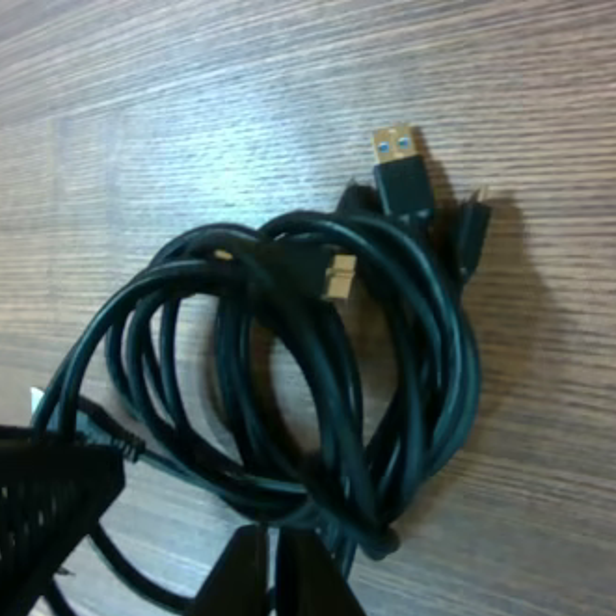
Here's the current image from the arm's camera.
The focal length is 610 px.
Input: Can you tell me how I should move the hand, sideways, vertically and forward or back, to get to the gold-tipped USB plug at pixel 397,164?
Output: 34 millimeters right / 43 millimeters up / 108 millimeters forward
